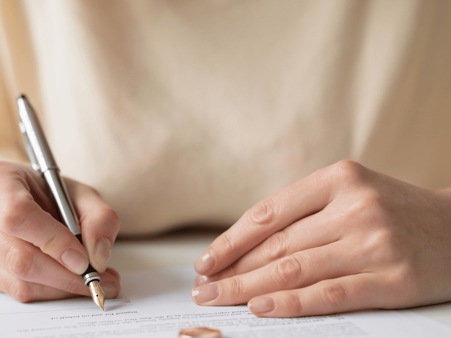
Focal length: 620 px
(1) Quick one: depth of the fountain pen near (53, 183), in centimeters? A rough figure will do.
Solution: That's 33 centimeters.
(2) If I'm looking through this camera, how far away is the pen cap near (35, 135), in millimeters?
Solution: The camera is 346 millimeters from the pen cap near (35, 135).
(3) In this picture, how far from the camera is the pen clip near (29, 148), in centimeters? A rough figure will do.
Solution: Depth: 36 centimeters.
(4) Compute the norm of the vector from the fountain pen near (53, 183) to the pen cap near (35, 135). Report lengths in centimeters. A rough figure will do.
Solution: About 3 centimeters, straight-line.
